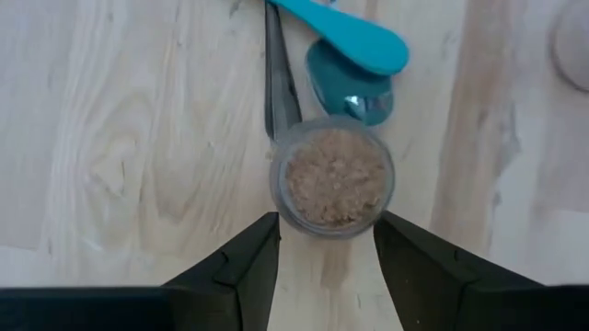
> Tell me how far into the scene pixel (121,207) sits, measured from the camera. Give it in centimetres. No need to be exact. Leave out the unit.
14
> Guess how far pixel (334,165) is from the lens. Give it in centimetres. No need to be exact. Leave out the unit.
9
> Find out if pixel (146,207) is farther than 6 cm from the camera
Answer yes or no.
yes
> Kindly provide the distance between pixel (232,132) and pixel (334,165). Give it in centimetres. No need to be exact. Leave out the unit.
7
